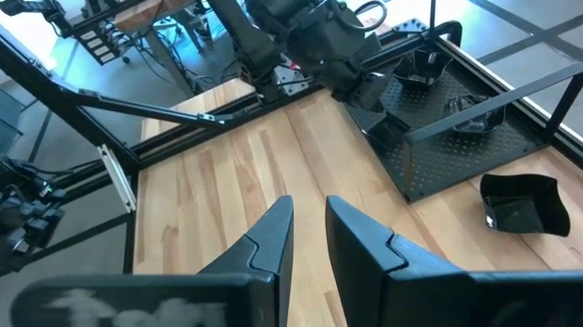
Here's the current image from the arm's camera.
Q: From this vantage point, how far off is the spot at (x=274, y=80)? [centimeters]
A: 65.9 centimetres
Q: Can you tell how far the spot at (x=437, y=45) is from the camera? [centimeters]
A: 64.2 centimetres
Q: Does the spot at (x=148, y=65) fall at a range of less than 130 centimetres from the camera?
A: no
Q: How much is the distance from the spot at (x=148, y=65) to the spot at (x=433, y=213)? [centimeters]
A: 293.9 centimetres
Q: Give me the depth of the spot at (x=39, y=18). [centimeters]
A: 135.4 centimetres
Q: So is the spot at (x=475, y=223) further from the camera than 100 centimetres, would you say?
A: no
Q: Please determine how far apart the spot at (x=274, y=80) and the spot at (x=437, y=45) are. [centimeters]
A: 35.2 centimetres
